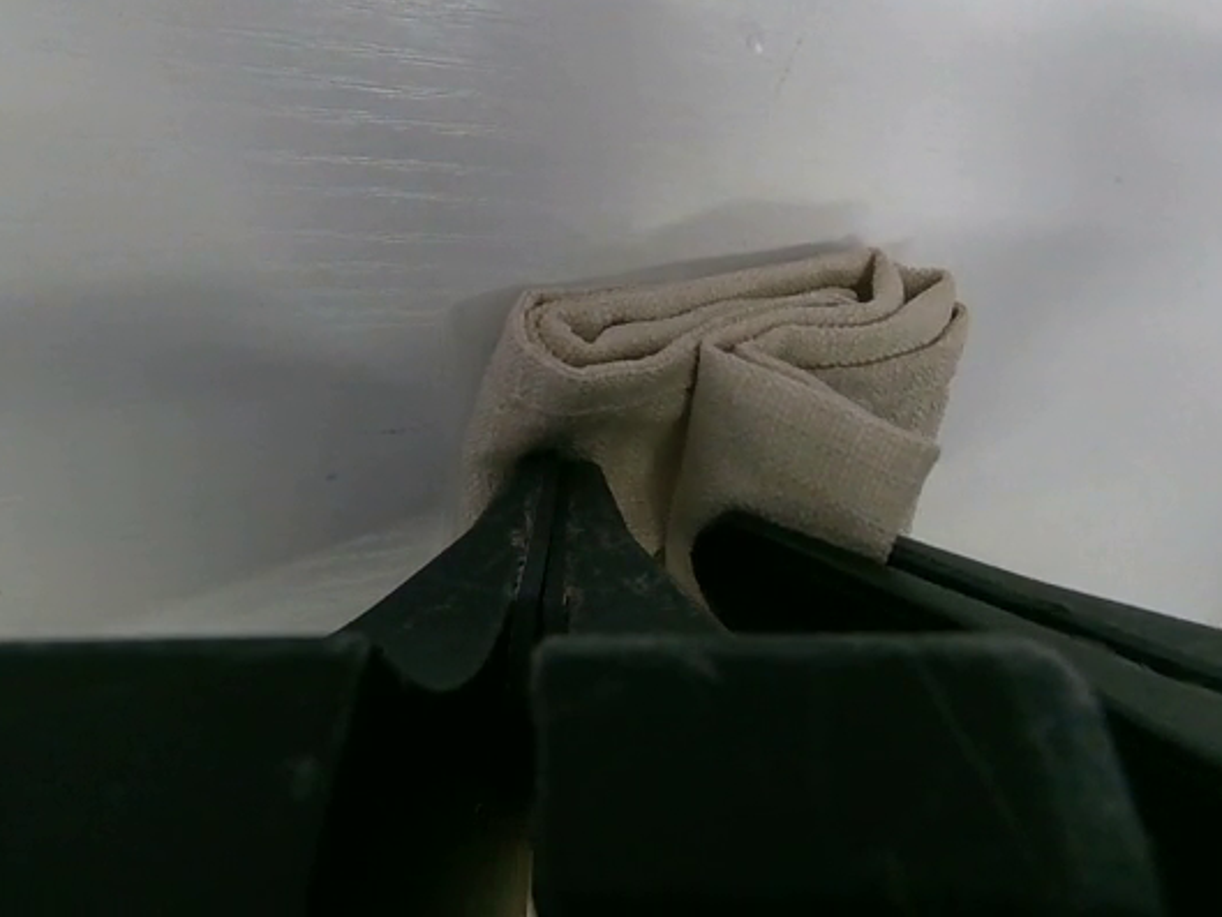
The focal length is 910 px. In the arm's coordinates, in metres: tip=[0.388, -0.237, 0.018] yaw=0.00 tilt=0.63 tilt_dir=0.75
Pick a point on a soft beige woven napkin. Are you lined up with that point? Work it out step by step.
Soft beige woven napkin: pixel (770, 391)
Spot straight below the gripper: (545, 457)
Offset right in the picture ≈ 0.021 m
Offset up in the picture ≈ 0.022 m
Picture right, in the arm's axes = (cos(yaw), sin(yaw)) = (cos(0.00), sin(0.00)) = (1.000, 0.000)
Picture up, in the arm's axes = (-sin(yaw), cos(yaw)) = (0.000, 1.000)
Move = offset right × picture right + offset up × picture up = 0.021 × (1.000, 0.000) + 0.022 × (0.000, 1.000) = (0.021, 0.022) m
Target = tip + move = (0.388, -0.237) + (0.021, 0.022) = (0.409, -0.215) m
Length of the move = √(0.021² + 0.022²) = 0.030 m
Lined up (within 0.02 m)? 0.030 ≥ 0.02, so no
